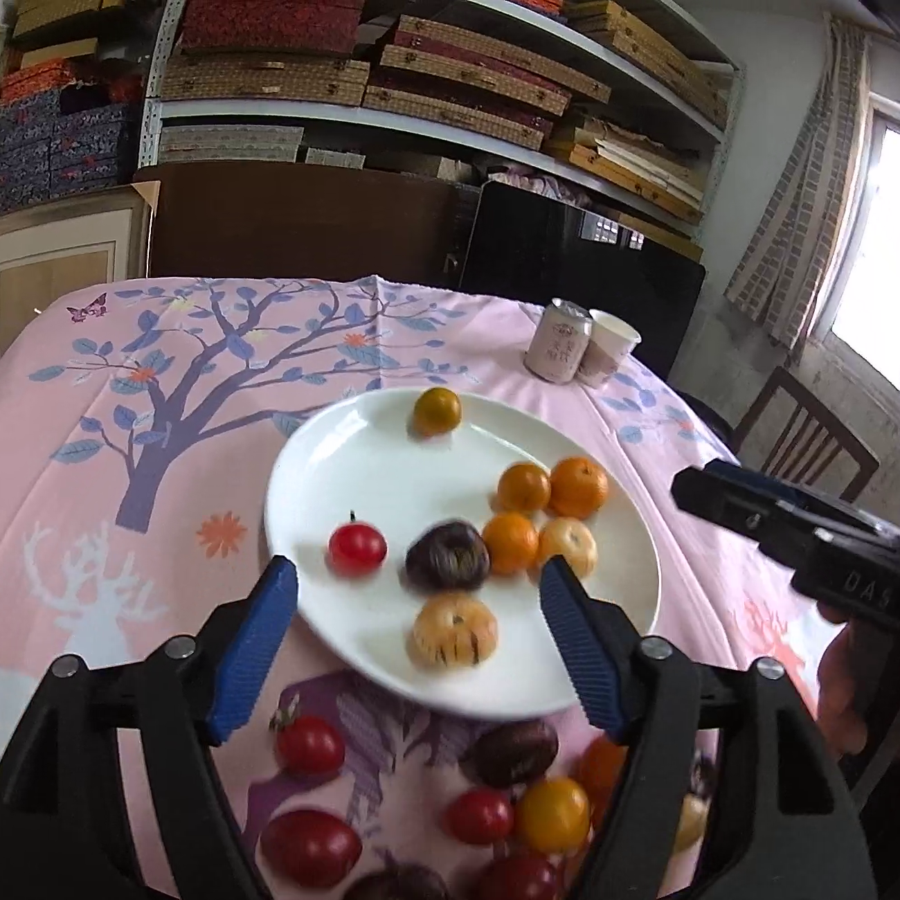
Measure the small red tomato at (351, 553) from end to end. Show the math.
Real size: about 3.2 cm
Opposite edges: (335, 572), (375, 528)
Size in pixels = sqrt((375 - 335)^2 + (572 - 528)^2) = 59 px
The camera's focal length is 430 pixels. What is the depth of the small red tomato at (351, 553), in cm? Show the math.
Distance from the camera = focal length * real size / size in pixels = 430 * 3.2 / 59 = 23.3 cm
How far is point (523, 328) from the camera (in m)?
0.603
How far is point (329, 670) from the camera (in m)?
0.192
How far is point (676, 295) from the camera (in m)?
1.295
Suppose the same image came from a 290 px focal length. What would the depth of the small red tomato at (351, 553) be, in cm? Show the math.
Distance from the camera = focal length * real size / size in pixels = 290 * 3.2 / 59 = 15.7 cm
